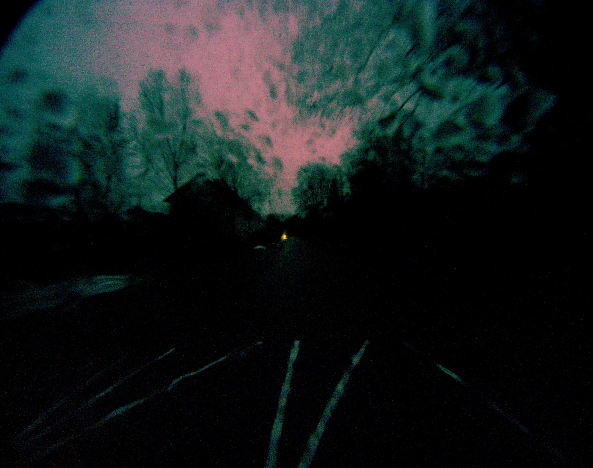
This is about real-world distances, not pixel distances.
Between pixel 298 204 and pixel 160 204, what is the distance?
3688 centimetres

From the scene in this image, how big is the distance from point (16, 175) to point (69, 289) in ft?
76.1

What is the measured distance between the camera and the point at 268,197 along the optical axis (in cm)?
2161

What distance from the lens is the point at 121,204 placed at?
21.4m

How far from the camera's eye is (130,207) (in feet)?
74.4

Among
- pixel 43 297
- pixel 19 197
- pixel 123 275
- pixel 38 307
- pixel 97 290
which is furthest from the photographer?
pixel 19 197

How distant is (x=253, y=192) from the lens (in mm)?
20271

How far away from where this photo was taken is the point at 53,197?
21306mm

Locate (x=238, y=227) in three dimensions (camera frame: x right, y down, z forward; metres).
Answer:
(-8.48, -1.26, 30.12)

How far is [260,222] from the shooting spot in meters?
42.5

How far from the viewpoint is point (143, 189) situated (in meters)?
21.9

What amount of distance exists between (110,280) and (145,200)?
15959mm

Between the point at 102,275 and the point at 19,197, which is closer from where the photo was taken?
the point at 102,275

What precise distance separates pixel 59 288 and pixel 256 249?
15841 millimetres

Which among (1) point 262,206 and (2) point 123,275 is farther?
(1) point 262,206

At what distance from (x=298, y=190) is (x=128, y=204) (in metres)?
50.2

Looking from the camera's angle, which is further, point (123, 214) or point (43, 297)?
point (123, 214)

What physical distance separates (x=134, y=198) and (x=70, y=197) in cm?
605

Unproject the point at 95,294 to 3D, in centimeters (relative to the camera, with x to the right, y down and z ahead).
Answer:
(-568, 164, 585)

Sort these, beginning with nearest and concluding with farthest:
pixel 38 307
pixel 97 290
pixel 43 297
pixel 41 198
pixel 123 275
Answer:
pixel 38 307 < pixel 43 297 < pixel 97 290 < pixel 123 275 < pixel 41 198

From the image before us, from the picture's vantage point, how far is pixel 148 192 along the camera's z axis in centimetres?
2350

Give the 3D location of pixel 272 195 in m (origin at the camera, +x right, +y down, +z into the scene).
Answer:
(-2.55, -4.23, 21.33)

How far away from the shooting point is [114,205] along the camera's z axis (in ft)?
67.5
